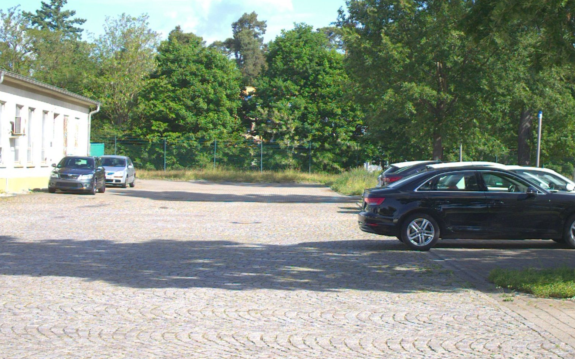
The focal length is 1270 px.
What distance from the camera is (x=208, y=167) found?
7570 cm

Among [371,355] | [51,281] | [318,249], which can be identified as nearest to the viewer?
[371,355]

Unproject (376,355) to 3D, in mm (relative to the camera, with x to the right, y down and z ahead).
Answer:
(694, 1366, 9894)

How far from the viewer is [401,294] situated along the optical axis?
14.6 metres

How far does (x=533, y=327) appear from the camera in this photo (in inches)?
459

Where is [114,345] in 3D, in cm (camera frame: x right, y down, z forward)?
(-139, 132, 1020)

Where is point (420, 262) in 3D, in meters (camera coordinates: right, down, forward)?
(2.02, 1.25, 19.22)

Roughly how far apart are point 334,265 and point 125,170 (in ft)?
131

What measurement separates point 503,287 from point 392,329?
4002 mm

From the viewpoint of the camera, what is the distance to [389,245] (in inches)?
901

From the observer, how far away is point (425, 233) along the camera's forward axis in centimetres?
2177

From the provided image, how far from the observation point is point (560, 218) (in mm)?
21631

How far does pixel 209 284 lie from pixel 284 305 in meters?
2.55

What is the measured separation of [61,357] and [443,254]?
1203 cm

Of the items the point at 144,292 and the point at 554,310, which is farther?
the point at 144,292

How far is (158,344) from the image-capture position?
1023 cm

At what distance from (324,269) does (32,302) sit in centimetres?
597

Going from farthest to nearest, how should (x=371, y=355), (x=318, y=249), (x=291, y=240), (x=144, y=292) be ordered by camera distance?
(x=291, y=240) → (x=318, y=249) → (x=144, y=292) → (x=371, y=355)

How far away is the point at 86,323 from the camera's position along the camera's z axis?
1147 cm

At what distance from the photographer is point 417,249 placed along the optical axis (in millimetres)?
21584

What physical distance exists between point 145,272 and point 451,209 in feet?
21.3

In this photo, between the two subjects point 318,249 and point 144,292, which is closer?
point 144,292

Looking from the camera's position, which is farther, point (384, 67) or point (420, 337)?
point (384, 67)
